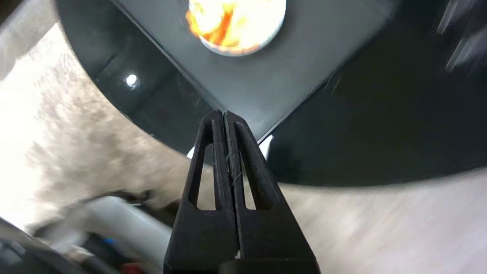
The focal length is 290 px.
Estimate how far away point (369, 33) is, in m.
0.365
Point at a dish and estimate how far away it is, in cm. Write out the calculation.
Location: (238, 9)
Edge pixels: (188, 10), (284, 10)
Size in the image = 284 - 188 = 96 px
Actual size ≈ 12.1 cm
Distance from the camera = focal length * actual size / size in the image = 290 * 12.1 / 96 = 36.6 cm
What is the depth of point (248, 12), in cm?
36.3
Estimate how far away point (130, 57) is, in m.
0.451
